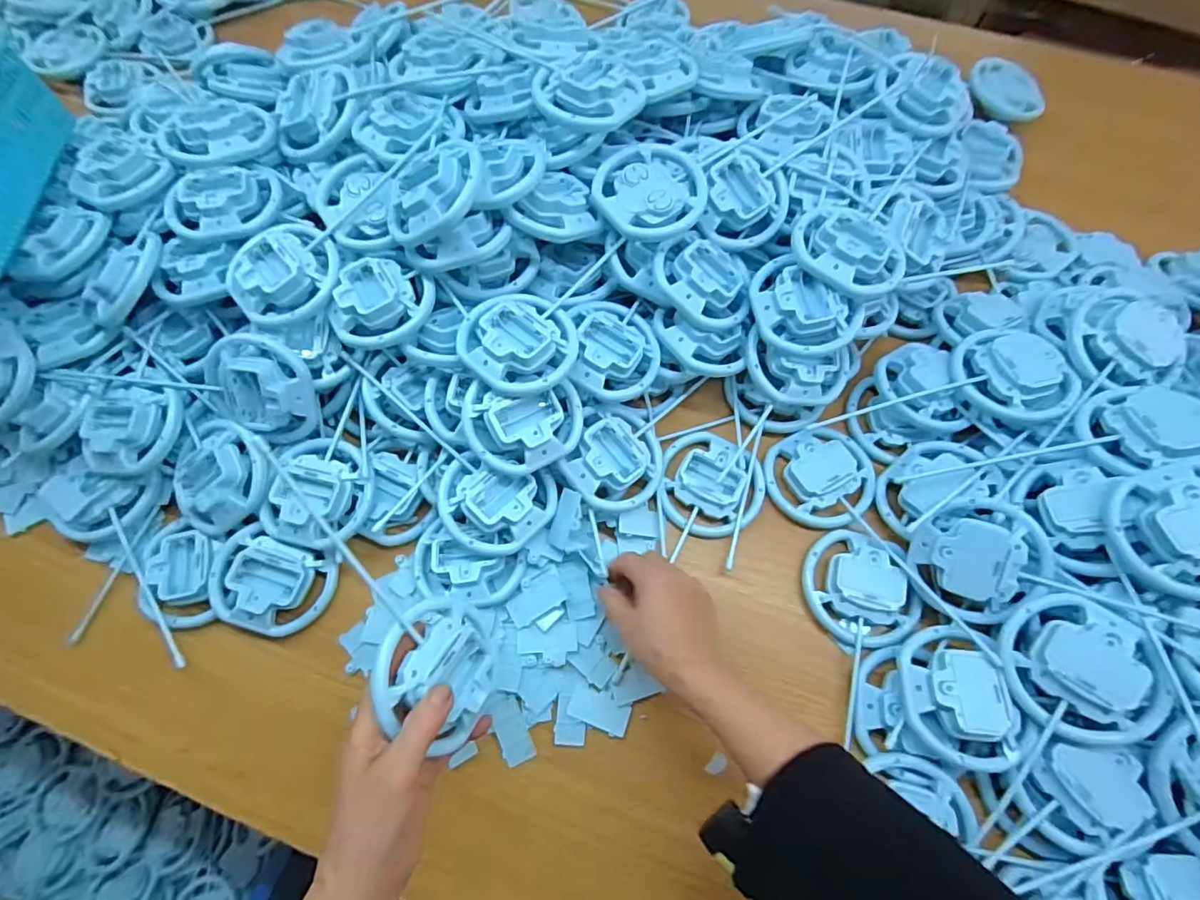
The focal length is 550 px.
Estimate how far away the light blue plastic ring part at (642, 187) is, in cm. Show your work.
Opposite edges: (590, 193), (707, 193)
Physical size ≈ 11.0 cm
Size in pixels = 707 - 590 = 117 px
Depth = focal length × physical size / size in pixels = 550 × 11.0 / 117 = 51.7 cm
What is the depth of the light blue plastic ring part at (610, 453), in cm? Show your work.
Opposite edges: (610, 406), (610, 514)
Physical size ≈ 10.2 cm
Size in pixels = 514 - 406 = 108 px
Depth = focal length × physical size / size in pixels = 550 × 10.2 / 108 = 51.9 cm
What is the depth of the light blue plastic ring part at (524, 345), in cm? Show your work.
Opposite edges: (455, 345), (578, 345)
Physical size ≈ 10.9 cm
Size in pixels = 578 - 455 = 123 px
Depth = focal length × physical size / size in pixels = 550 × 10.9 / 123 = 48.7 cm
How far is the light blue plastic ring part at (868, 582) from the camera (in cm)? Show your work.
Opposite edges: (814, 542), (897, 644)
Physical size ≈ 11.9 cm
Size in pixels = √((897 - 814)² + (644 - 542)²) = 132 px
Depth = focal length × physical size / size in pixels = 550 × 11.9 / 132 = 49.6 cm
